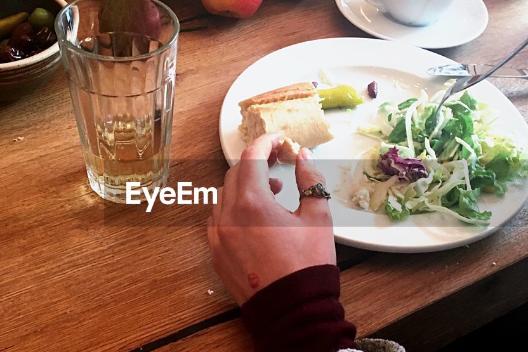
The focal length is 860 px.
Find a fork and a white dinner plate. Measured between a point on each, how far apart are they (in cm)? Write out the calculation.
Fork: at (503, 62), depth ≈ 74.0 cm
White dinner plate: at (349, 145), depth ≈ 66.3 cm
Difference in the image plane ≈ 16.2 cm
Depth difference = 74.0 - 66.3 = 7.7 cm
Distance = √(difference in the image plane² + depth difference²) = √(16.2² + 7.7²) = 17.9 cm
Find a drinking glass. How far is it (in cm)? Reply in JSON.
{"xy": [121, 86], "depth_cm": 58.2}
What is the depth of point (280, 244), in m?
0.549
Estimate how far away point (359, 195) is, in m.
0.610
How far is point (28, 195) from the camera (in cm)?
60.5
